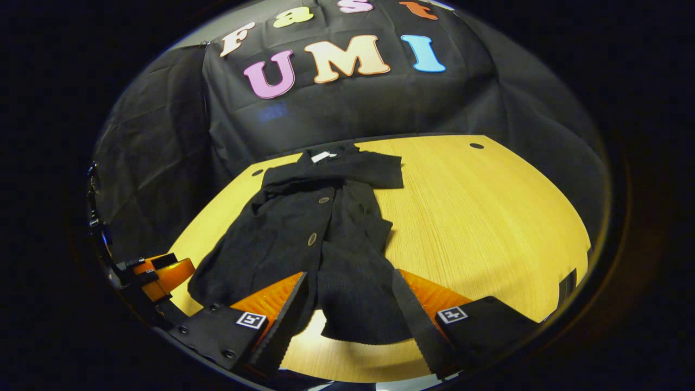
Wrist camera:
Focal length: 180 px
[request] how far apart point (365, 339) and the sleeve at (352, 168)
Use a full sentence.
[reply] The direct distance between point (365, 339) and the sleeve at (352, 168) works out to 343 mm.
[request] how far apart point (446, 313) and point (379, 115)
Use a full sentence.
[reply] The direct distance between point (446, 313) and point (379, 115) works out to 869 mm.
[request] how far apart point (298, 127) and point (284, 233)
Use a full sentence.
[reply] The direct distance between point (298, 127) and point (284, 233) works out to 731 mm.
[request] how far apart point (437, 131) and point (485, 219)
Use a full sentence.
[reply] The direct distance between point (437, 131) and point (485, 219) works out to 725 mm.
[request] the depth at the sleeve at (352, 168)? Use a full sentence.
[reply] The estimated depth of the sleeve at (352, 168) from the camera is 368 mm.
